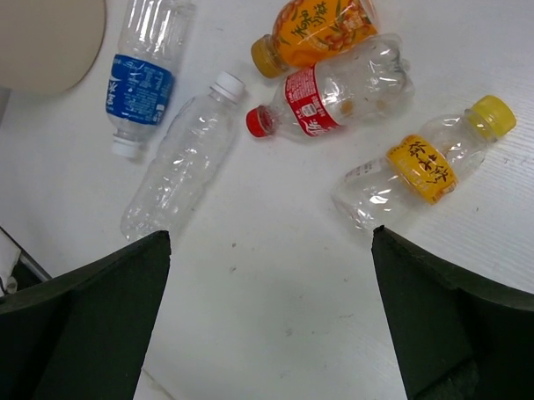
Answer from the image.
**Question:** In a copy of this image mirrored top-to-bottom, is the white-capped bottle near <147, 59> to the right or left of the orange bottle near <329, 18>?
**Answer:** left

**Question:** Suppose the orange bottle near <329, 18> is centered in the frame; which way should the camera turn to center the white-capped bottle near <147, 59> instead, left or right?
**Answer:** left

